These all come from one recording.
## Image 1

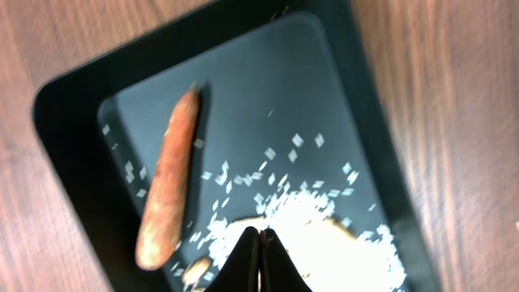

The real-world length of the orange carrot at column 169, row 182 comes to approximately 13 cm.
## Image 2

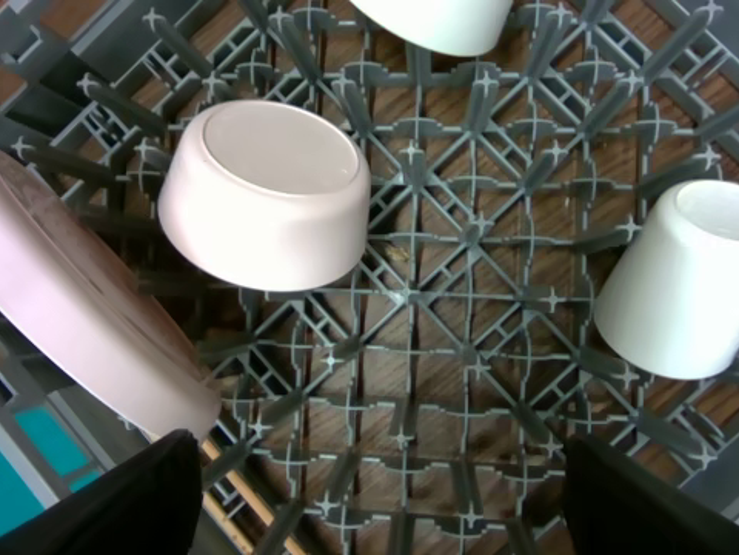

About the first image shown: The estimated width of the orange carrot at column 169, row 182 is 2 cm.
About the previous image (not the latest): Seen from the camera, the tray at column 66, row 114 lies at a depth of 17 cm.
